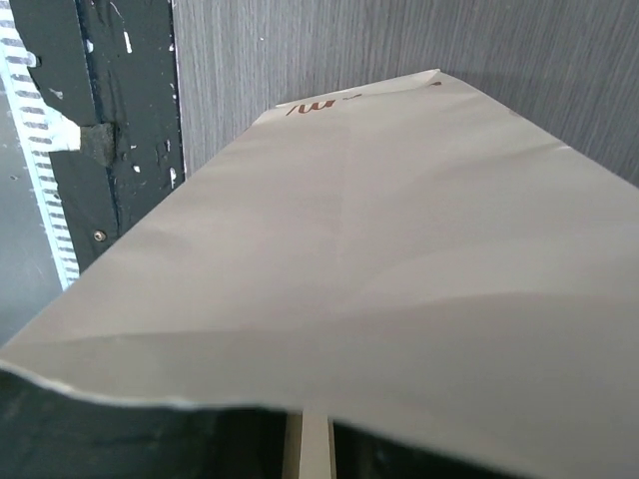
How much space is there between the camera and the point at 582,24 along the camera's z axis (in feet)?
0.746

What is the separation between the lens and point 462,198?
0.103 metres

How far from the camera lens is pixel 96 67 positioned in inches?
10.45

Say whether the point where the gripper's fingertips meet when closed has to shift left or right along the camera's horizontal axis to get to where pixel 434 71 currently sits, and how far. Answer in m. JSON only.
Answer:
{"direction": "right", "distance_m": 0.074}

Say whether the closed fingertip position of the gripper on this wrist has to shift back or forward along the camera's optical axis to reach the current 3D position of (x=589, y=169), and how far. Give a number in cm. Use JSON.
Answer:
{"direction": "back", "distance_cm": 4.5}

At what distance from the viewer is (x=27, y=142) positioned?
297mm

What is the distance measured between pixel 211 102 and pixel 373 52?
11.5 cm

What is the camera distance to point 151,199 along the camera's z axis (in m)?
0.312

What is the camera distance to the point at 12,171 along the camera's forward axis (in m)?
0.311

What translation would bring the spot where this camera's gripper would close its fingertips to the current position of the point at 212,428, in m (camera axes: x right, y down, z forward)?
(-0.008, 0.002, -0.109)

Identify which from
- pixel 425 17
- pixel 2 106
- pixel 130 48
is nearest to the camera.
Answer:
pixel 425 17

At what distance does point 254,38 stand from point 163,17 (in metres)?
0.059

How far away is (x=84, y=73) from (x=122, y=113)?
0.110 ft

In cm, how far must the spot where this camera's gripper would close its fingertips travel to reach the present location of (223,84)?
18.0

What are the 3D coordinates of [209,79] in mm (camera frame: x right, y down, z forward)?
(-76, -108, 264)

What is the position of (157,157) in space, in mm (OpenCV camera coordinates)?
(-124, -62, 294)

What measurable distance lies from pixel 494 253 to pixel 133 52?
0.893ft

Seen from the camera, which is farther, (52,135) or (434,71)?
(52,135)

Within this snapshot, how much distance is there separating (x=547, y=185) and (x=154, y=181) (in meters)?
0.279

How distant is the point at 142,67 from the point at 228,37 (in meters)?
0.065

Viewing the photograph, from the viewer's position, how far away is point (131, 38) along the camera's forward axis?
25.4cm

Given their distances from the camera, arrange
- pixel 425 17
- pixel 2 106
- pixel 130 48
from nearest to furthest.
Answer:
pixel 425 17 < pixel 130 48 < pixel 2 106

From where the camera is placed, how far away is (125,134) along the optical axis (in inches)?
11.33

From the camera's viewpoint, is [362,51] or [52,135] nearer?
[362,51]

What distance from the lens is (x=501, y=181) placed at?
107mm

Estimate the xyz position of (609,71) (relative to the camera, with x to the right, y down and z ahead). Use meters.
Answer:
(0.177, -0.103, 0.238)
